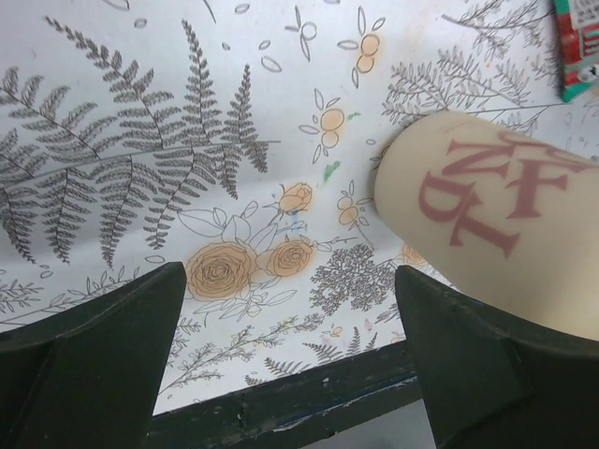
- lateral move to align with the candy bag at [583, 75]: Right: 0.179 m.
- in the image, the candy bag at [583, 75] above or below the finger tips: Above.
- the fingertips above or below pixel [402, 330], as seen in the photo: Above.
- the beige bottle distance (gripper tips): 0.086 m.
